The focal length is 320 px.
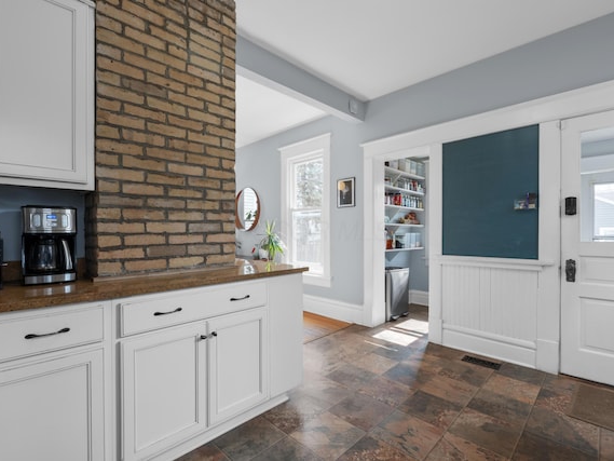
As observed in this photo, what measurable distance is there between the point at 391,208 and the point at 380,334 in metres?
1.79

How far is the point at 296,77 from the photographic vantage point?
309 cm

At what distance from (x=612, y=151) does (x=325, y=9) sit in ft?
7.91

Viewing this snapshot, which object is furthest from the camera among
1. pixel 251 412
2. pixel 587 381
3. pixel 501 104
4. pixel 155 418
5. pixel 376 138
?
pixel 376 138

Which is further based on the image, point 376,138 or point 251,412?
point 376,138

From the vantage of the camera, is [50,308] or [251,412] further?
[251,412]

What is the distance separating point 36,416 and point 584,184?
3566 mm

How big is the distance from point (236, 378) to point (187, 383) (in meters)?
0.30

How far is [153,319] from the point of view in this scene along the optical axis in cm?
154

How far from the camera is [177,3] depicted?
80.4 inches

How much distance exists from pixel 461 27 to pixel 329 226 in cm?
258

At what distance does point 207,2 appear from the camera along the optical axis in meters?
2.18

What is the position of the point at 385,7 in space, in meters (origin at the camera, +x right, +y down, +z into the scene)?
(0.57, -1.61, 2.26)

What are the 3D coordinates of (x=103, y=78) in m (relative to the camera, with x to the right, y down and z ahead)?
(-1.08, -0.81, 1.74)

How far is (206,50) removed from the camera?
219cm

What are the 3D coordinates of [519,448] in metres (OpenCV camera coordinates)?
(1.15, 1.18, 1.66)

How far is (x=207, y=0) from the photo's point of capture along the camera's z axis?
218 cm

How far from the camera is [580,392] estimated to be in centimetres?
220

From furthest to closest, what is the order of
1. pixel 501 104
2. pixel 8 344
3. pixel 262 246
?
pixel 262 246 → pixel 501 104 → pixel 8 344

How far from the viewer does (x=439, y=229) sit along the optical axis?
3.21 metres

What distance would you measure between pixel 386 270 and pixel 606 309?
2.16 m

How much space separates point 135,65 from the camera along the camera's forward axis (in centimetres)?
186

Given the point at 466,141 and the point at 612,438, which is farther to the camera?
the point at 466,141
